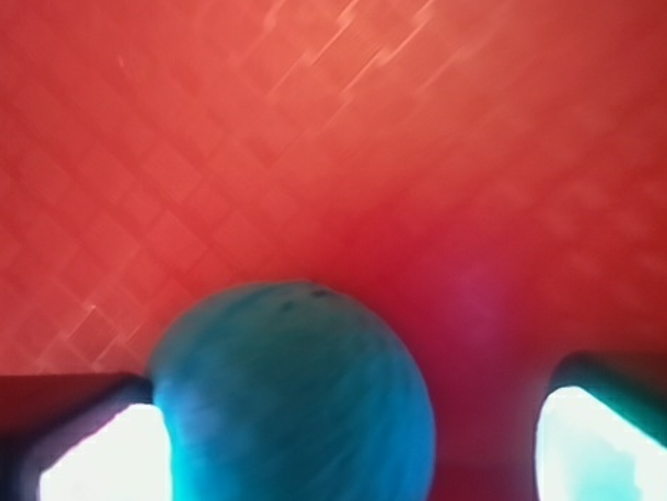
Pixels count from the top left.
Camera-to-surface at <528, 111> range?
(A) 139 millimetres
(B) 77 millimetres
(C) 42 millimetres
(D) 253 millimetres
B
So how far away from us is the surface at <151, 228> in this picture?
(A) 52 millimetres
(B) 146 millimetres
(C) 245 millimetres
(D) 87 millimetres
D
What depth would a depth sensor at the camera report for the surface at <396, 183>?
(A) 125 millimetres
(B) 81 millimetres
(C) 52 millimetres
B
how far the surface at <587, 92> from the surface at <639, 332>
(A) 84 millimetres
(B) 42 millimetres
B
How far away does the surface at <445, 35> sit from the point where this was shot?
(A) 28 millimetres
(B) 75 millimetres
(C) 46 millimetres
(D) 124 millimetres
B
